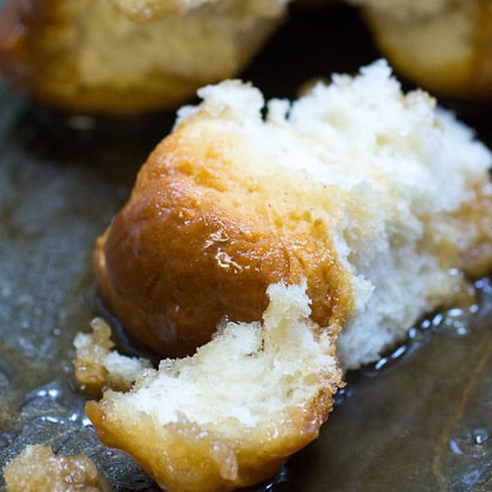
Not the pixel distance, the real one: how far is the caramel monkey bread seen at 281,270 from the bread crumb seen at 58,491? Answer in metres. 0.043 metres.
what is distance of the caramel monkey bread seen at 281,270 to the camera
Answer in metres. 0.253 metres.
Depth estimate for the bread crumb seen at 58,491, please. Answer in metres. 0.239 metres.
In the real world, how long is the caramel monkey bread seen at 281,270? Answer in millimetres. 67 millimetres.
